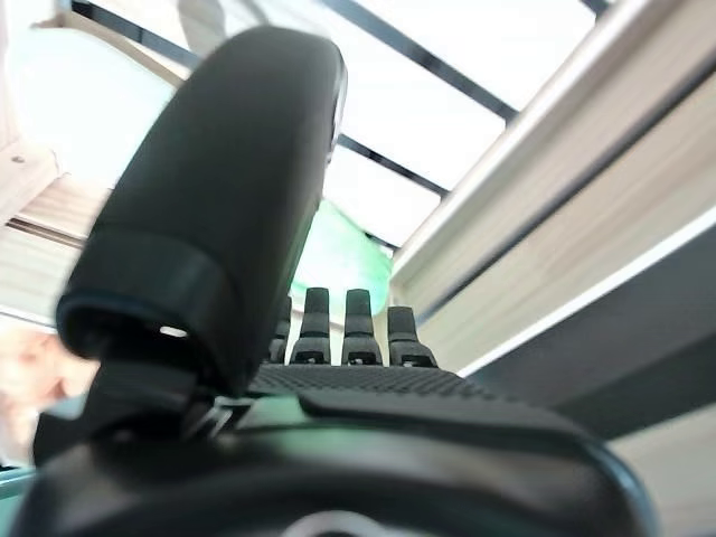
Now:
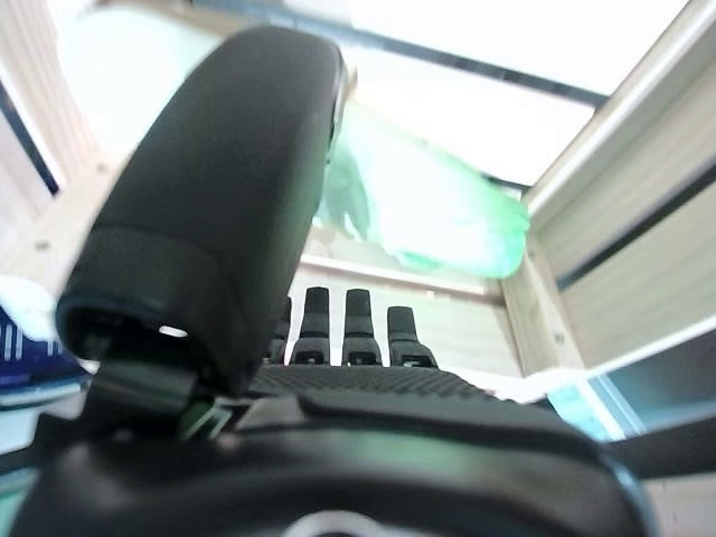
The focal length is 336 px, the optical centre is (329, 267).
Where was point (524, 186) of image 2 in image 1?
[394, 246]
